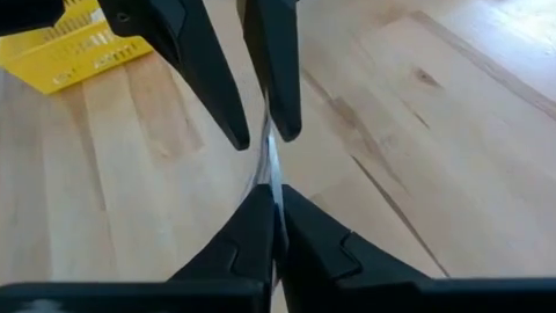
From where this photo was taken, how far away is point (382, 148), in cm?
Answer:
26.4 cm
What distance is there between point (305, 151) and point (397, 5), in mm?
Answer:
175 mm
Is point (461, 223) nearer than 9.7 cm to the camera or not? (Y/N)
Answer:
N
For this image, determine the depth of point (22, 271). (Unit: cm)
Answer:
25.5 cm
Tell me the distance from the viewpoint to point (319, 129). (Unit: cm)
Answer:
28.2 cm
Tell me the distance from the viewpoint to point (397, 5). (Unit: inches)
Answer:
13.6 in
